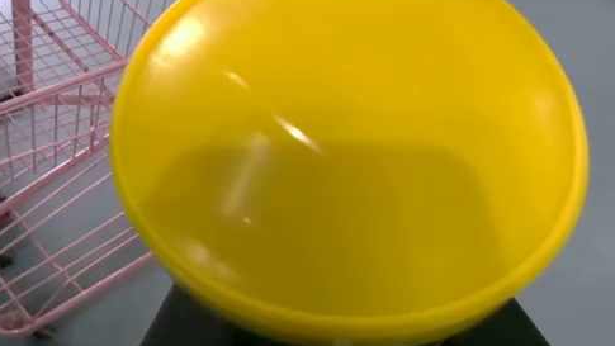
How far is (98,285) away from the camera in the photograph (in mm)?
917

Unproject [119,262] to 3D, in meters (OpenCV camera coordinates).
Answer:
(-0.464, 0.224, 1.001)

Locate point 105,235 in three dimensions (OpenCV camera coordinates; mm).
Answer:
(-504, 157, 1013)

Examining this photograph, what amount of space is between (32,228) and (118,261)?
209mm

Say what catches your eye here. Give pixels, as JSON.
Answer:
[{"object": "yellow-lidded can", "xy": [349, 152]}]

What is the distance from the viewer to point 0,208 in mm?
909

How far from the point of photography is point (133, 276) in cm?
101.2

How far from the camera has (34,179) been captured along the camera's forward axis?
3.300 ft

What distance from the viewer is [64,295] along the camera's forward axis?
2.992 feet

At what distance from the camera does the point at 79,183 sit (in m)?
1.042

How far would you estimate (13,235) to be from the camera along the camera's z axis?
0.928 metres

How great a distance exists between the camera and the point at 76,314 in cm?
92.6

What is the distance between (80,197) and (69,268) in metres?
0.182
